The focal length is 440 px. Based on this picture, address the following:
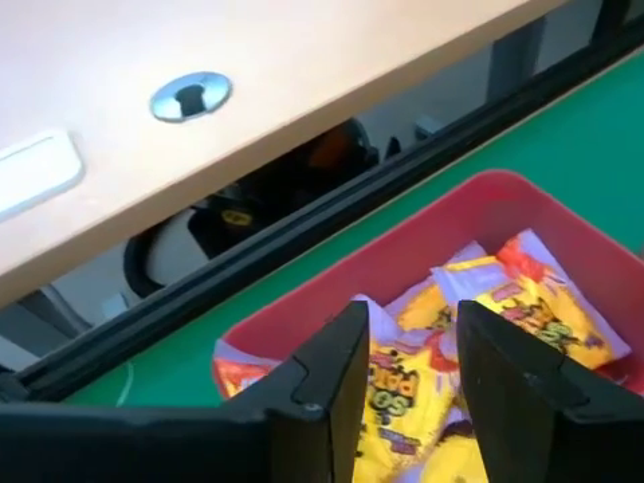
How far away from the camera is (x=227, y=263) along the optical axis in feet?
0.97

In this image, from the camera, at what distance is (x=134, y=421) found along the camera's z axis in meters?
0.04

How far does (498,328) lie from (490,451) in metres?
0.02

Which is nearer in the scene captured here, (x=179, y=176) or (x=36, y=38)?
(x=179, y=176)

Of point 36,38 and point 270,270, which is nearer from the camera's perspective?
point 270,270

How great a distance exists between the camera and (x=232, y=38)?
0.47 metres

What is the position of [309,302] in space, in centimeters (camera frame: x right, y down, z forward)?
(-0.6, 3.1, 21.8)

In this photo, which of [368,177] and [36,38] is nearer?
[368,177]

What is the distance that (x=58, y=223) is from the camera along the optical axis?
34.1cm

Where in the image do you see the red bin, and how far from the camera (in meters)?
(635,290), 0.193 meters

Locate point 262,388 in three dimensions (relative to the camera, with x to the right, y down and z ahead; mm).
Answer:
(-9, 21, 64)

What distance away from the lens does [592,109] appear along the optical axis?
13.71 inches

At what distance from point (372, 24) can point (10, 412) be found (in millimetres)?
478

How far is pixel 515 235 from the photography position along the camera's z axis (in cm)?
24.0

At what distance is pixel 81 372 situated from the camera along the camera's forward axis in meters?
0.27

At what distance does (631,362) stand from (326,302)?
0.16 metres

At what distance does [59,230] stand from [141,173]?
0.07 m

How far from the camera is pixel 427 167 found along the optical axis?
1.078ft
